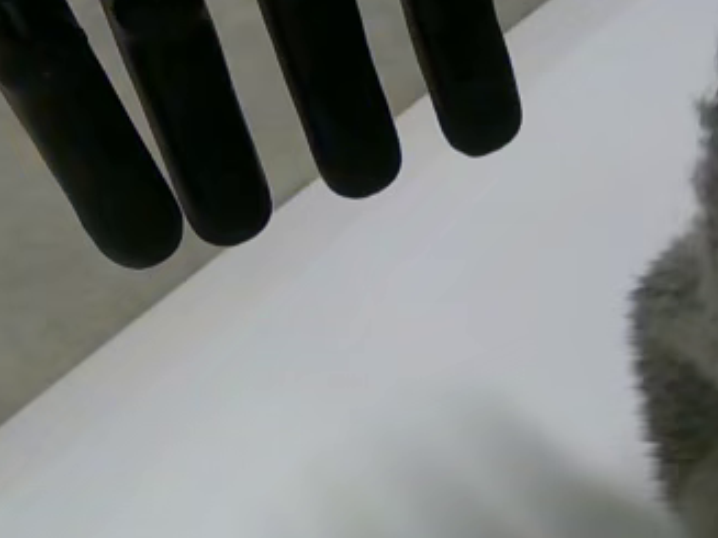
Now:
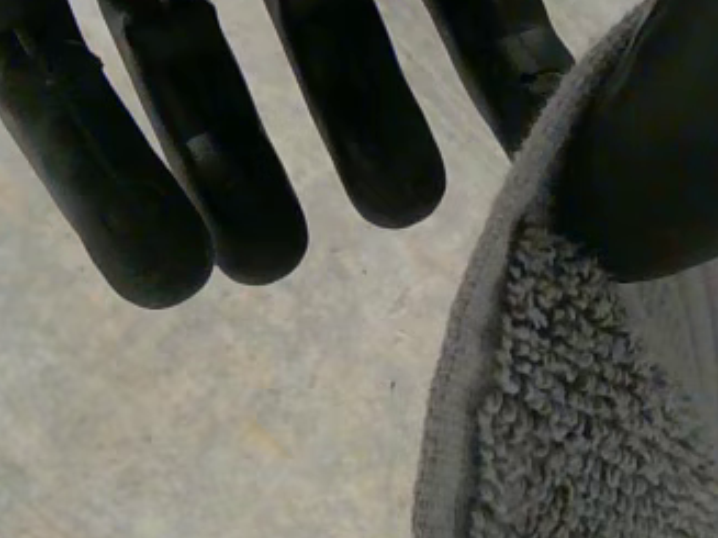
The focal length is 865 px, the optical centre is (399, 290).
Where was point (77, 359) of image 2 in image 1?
out of view
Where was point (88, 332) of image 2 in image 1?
out of view
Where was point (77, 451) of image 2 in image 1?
out of view
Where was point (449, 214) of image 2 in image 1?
out of view
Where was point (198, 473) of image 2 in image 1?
out of view
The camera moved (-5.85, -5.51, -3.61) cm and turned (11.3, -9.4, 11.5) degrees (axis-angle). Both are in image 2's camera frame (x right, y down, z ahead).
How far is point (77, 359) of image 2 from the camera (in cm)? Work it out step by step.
Match in image 1: out of view, so can't triangulate
Depth ≈ 66.0 cm
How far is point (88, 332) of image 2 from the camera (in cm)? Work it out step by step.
Match in image 1: out of view, so can't triangulate
Depth ≈ 66.3 cm
